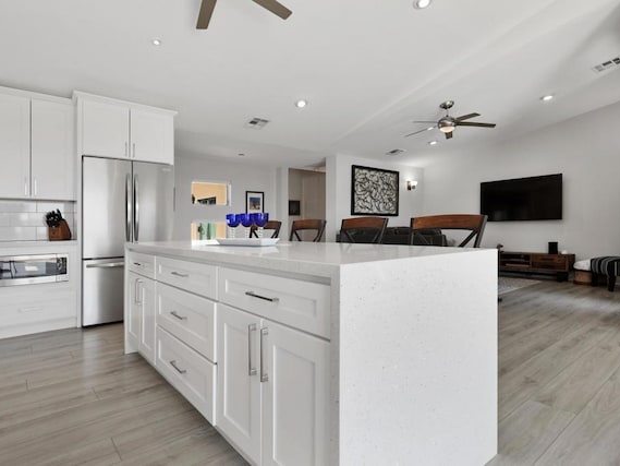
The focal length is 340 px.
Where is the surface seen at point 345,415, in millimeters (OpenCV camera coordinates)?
(87, 448, 854)

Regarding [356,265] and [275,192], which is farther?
[275,192]

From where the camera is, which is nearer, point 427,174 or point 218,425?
point 218,425

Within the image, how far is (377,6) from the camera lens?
309cm

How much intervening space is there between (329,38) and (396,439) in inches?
137

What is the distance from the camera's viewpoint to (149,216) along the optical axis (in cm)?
366

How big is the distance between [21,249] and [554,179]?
815 centimetres

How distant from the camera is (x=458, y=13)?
336 centimetres

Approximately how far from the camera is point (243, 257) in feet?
3.86

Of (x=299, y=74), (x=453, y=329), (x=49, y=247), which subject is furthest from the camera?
(x=299, y=74)

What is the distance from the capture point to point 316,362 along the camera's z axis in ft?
3.03

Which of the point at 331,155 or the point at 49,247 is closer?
the point at 49,247

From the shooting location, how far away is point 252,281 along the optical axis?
1161 millimetres

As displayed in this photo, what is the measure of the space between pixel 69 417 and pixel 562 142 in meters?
8.23

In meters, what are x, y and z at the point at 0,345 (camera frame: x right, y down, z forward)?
(-2.52, 0.91, 2.70)

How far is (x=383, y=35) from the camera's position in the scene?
347 cm

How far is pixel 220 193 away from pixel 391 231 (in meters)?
3.72

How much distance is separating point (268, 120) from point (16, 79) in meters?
2.80

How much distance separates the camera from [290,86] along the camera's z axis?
412 centimetres

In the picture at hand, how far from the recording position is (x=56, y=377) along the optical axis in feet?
6.87

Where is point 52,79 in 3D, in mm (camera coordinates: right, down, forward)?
(-2400, -1432, 3112)

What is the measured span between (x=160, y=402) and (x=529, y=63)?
526 cm

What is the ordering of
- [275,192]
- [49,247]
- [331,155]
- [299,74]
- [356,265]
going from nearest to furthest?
[356,265] → [49,247] → [299,74] → [331,155] → [275,192]
